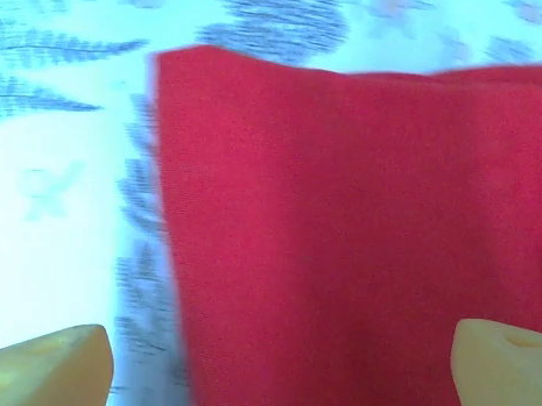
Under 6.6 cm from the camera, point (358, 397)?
no
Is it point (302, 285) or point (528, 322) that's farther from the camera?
point (528, 322)
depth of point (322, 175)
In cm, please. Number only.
15.0
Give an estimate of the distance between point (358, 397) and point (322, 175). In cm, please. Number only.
7.2
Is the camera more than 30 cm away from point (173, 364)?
no
